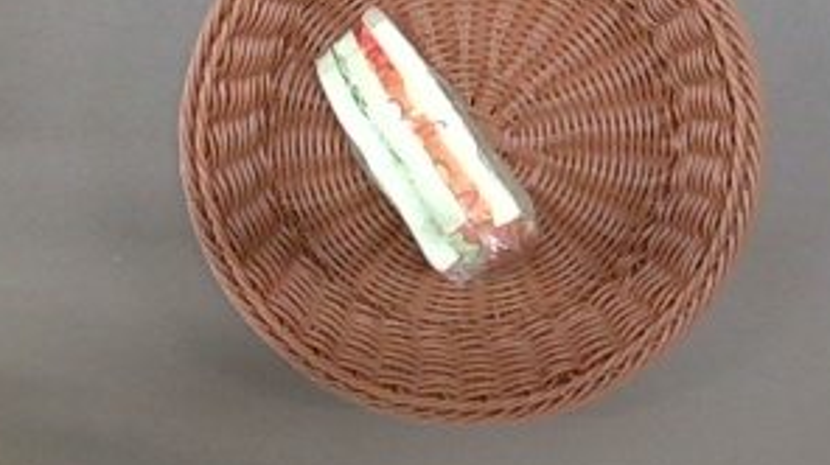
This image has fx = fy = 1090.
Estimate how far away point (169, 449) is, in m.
0.64
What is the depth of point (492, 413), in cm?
57.4
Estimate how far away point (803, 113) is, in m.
0.60
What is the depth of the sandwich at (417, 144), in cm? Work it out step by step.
Real size ≈ 5.2 cm
Edges: (371, 178), (462, 113)
Size in pixels = √((462 - 371)² + (178 - 113)²) = 112 px
Depth = focal length · real size / size in pixels = 1090 · 5.2 / 112 = 50.6 cm
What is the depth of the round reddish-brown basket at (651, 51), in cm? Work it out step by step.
Real size ≈ 29.1 cm
Edges: (180, 134), (764, 134)
Size in pixels = 764 - 180 = 584 px
Depth = focal length · real size / size in pixels = 1090 · 29.1 / 584 = 54.3 cm
